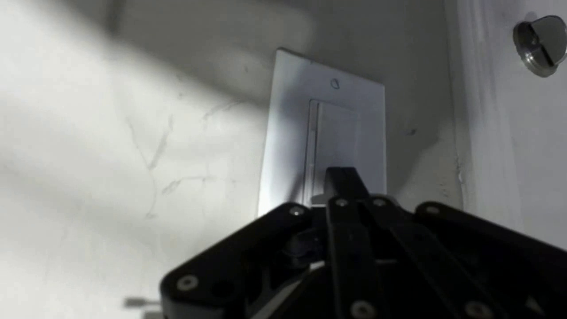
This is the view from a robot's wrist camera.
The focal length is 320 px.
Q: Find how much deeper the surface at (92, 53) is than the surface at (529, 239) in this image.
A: About 5.1 centimetres
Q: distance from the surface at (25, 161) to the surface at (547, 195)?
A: About 36.9 centimetres
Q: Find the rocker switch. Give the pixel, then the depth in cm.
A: (338, 133), 20.1 centimetres
